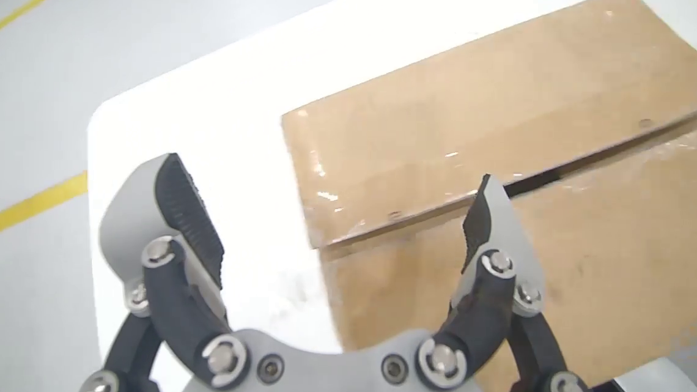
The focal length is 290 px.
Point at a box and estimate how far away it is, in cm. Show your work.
Position in the image: (590, 98)
Opposite edges: (476, 41), (598, 383)
Apparent size = sqrt((598 - 476)^2 + (383 - 41)^2) = 363 px
Actual size ≈ 23.4 cm
Distance from the camera = focal length * actual size / apparent size = 290 * 23.4 / 363 = 18.7 cm
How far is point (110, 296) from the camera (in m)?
0.391
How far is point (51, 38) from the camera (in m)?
1.567
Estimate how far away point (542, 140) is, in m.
0.198
